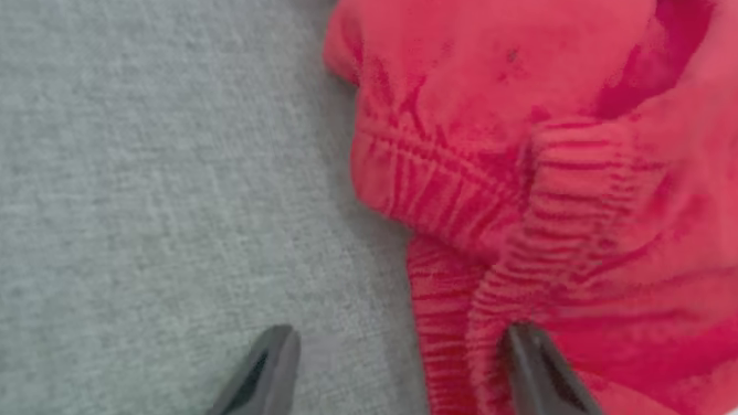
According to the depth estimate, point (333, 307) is 110 millimetres from the camera.
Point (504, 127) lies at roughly 113 millimetres from the camera.
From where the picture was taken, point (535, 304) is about 110 millimetres away.
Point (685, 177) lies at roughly 115 millimetres from the camera.
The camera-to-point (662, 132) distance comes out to 106 millimetres.
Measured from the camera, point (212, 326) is 98 millimetres away.
